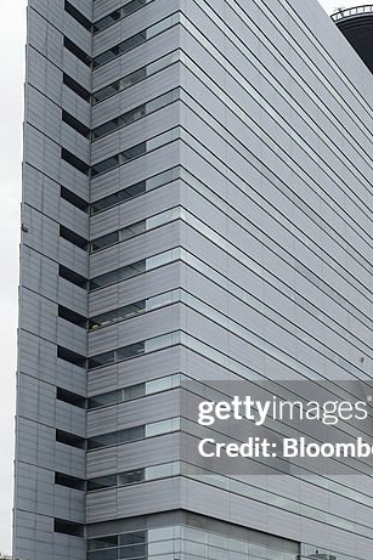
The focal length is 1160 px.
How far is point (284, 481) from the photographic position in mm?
78975

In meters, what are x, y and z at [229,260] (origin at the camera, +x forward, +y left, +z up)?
(76.96, -2.81, 1.29)

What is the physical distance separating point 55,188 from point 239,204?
12642 millimetres

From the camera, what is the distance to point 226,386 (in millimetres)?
74009

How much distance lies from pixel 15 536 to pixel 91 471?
734cm

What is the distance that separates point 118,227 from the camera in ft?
250

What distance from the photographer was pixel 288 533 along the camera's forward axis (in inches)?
3086

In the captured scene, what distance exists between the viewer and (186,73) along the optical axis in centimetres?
7527

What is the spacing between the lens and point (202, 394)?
71.3m

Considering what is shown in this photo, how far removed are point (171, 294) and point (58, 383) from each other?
9.14m

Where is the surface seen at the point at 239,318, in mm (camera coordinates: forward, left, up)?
(77236, -3549, -2562)

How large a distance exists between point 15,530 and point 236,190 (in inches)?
1056

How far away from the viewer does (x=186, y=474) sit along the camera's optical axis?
68267mm

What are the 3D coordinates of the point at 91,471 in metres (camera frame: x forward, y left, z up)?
(73.22, 5.81, -11.83)

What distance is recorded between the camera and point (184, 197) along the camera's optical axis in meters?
72.8

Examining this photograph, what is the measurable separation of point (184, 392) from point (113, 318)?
816 cm

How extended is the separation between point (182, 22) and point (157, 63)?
3.20 metres

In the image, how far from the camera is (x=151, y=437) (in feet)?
229
